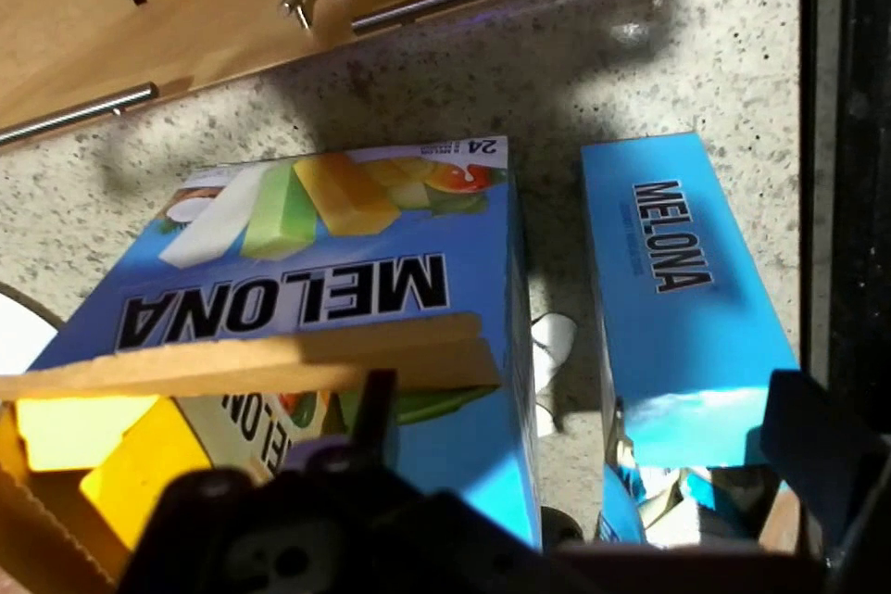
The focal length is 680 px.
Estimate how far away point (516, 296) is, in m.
0.329
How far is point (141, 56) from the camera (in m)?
0.903
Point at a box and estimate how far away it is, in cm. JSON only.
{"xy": [695, 342], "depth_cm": 26.1}
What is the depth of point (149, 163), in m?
0.445
